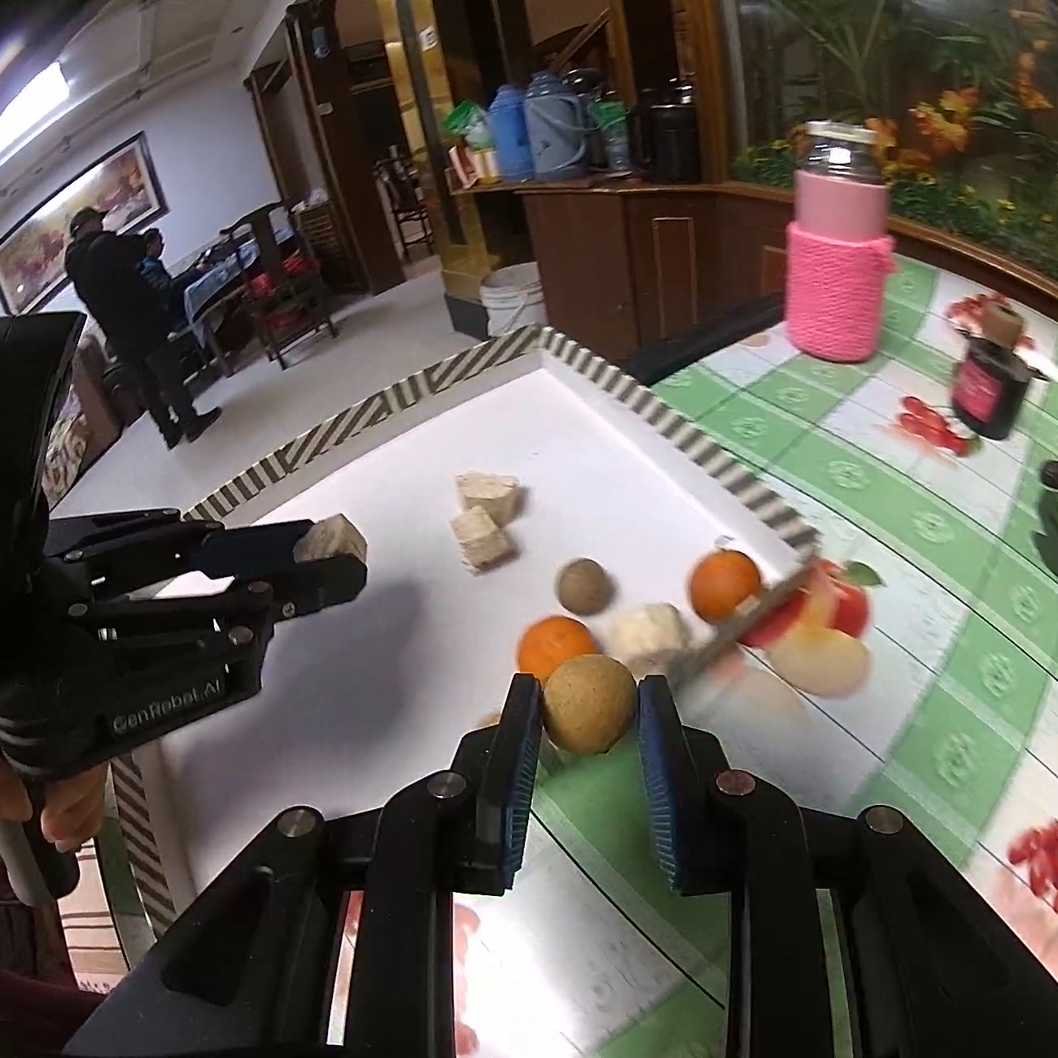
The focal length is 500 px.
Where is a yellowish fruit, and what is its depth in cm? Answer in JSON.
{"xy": [592, 688], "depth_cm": 11.0}
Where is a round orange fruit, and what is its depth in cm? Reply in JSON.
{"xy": [727, 578], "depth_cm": 18.3}
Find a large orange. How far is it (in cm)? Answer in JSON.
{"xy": [552, 640], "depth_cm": 17.9}
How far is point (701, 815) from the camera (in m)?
0.072
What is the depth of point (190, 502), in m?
1.706
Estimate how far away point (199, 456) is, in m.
1.962
